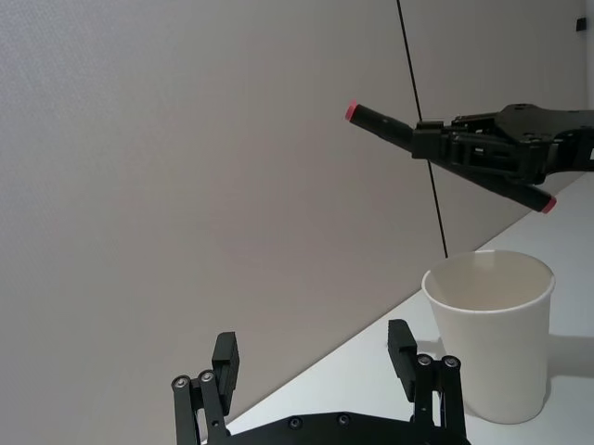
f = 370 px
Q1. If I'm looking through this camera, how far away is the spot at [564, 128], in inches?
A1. Around 8.3 in.

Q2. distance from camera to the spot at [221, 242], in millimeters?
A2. Depth: 329 mm.

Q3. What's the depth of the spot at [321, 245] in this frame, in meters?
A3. 0.389 m.

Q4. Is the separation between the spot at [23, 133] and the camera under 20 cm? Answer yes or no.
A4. no

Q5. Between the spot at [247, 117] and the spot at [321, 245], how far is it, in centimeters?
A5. I'd say 15.1 cm.

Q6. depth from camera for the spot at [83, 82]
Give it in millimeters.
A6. Close to 261 mm.

